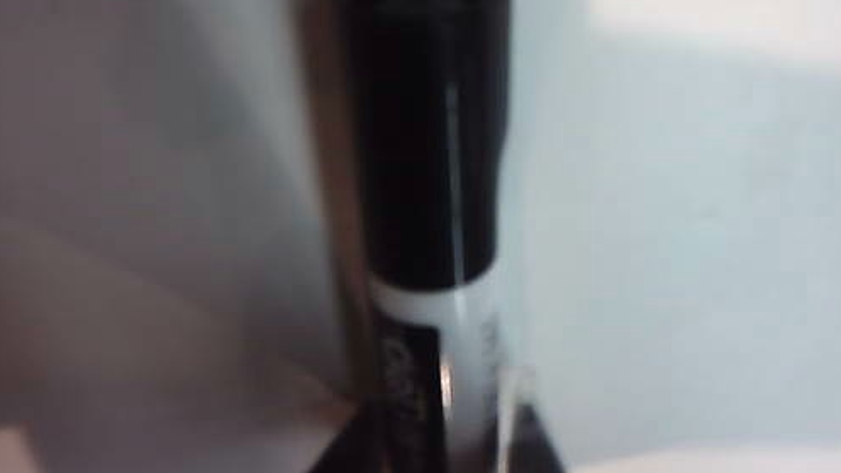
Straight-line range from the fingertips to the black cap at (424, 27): five centimetres.
